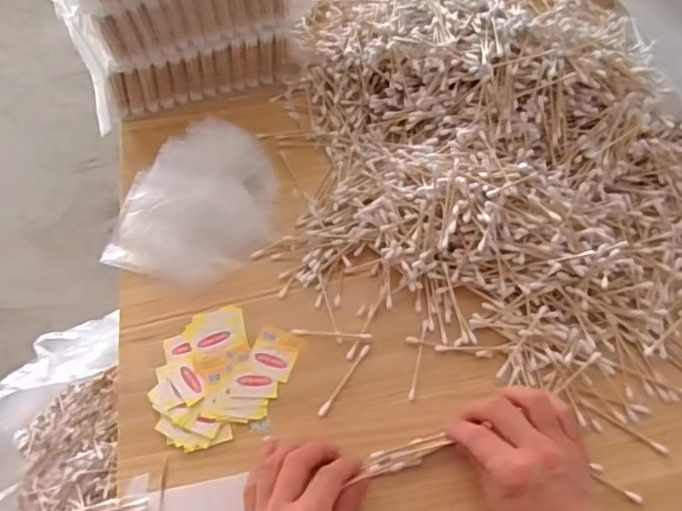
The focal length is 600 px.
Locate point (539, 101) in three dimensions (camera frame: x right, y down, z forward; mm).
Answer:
(178, -139, 536)

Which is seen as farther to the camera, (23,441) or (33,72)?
(33,72)

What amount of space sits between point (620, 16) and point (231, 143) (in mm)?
426

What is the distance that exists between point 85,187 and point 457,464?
38.47 inches

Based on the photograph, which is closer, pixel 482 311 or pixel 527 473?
pixel 527 473

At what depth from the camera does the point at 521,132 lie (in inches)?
20.92

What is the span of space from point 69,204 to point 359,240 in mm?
856

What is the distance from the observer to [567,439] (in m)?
0.414

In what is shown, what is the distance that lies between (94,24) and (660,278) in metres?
0.538

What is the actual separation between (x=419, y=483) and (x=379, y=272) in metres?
0.173

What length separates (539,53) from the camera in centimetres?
53.5

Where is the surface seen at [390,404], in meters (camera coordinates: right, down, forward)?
(0.038, 0.115, 0.473)

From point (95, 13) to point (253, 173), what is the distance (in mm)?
198

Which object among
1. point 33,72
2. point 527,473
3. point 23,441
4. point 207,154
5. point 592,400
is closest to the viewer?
point 527,473

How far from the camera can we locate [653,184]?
0.536 m

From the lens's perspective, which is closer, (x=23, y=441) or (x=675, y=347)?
(x=675, y=347)

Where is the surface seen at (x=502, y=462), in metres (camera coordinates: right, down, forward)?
(0.105, 0.135, 0.402)

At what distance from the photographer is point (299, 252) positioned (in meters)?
0.545

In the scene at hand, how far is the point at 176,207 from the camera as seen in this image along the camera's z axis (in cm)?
55.5

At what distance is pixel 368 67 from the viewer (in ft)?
1.956

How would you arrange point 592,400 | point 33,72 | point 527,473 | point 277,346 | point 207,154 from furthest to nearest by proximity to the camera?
point 33,72, point 207,154, point 277,346, point 592,400, point 527,473

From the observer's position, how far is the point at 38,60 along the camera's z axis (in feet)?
3.986

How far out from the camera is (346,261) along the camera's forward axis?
0.527 metres
